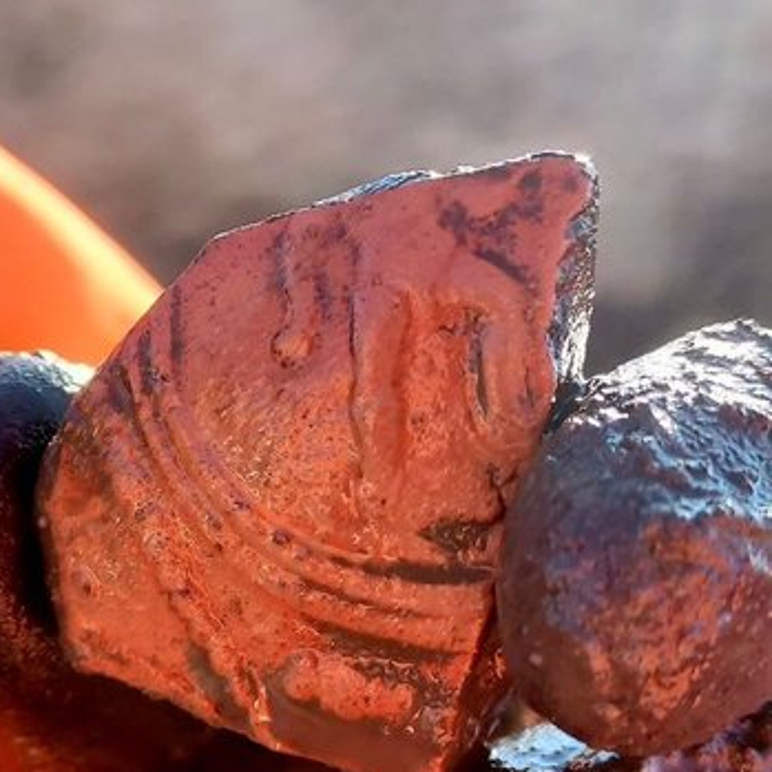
The pottery shard at (326,463) appears at a camera distance of 7 inches.
